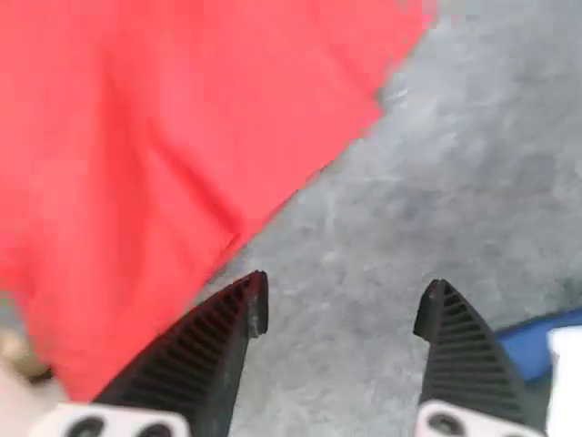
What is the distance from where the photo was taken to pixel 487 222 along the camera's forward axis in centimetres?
21.3

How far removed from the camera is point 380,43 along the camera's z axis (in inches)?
6.91

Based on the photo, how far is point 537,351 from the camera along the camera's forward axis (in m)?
0.219

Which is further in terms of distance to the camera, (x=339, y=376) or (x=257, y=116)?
(x=339, y=376)

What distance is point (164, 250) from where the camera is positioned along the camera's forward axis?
20.0 centimetres

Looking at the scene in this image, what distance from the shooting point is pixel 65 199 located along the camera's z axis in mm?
187

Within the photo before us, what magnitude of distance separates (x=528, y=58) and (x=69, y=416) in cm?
21.2

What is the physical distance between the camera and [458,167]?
0.200 meters

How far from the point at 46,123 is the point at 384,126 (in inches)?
5.75

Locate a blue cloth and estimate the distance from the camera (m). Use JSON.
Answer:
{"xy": [536, 332], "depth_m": 0.220}

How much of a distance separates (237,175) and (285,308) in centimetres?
7.7

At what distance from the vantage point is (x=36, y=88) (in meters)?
0.169

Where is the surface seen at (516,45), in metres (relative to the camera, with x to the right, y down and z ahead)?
(0.101, -0.074, 0.182)

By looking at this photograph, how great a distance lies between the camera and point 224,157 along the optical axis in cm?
18.6

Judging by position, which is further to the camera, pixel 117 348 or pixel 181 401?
pixel 117 348

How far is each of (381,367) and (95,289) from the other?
0.161 m

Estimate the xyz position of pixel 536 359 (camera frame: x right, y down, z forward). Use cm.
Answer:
(13.2, 7.6, 21.8)

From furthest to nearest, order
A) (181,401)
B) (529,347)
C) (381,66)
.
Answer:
(529,347)
(381,66)
(181,401)
